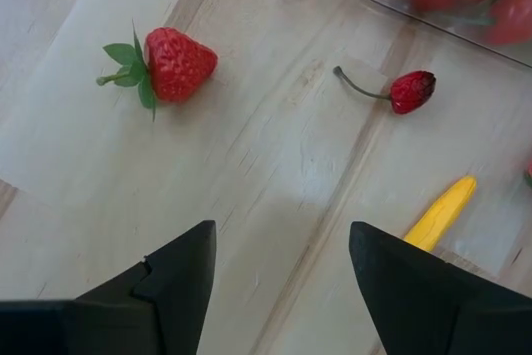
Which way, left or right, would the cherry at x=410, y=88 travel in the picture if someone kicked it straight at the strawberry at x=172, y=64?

left

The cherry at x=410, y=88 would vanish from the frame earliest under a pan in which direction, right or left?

left

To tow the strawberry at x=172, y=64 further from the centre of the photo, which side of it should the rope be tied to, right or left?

left

